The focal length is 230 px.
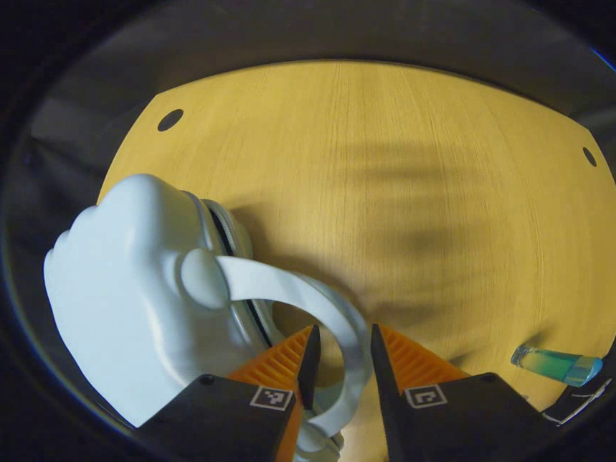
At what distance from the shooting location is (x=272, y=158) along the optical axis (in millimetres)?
224

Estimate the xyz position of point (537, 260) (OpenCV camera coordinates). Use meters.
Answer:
(0.251, 0.036, 0.156)

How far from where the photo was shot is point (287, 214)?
0.207 m

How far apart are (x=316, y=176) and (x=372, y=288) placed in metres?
0.126

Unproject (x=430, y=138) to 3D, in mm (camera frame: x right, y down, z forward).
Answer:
(129, -118, 205)

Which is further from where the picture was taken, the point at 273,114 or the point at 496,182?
the point at 273,114

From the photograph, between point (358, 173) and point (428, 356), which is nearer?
point (428, 356)

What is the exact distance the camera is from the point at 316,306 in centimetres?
11.9

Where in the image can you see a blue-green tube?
[557,365]

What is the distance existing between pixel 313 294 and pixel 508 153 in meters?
0.294

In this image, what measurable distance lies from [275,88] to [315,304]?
0.302 metres

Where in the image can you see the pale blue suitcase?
(127, 305)

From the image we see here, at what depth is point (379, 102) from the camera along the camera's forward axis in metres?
0.226

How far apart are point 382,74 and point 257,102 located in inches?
6.99

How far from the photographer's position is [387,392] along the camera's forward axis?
6.6cm

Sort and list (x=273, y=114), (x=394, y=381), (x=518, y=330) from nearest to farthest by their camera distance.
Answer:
(x=394, y=381) < (x=518, y=330) < (x=273, y=114)

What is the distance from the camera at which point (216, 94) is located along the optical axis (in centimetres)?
27.2

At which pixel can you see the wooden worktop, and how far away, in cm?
(400, 189), 19.7 cm

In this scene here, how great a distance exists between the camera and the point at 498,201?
17.9 cm

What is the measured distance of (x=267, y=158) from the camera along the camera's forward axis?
22.5cm
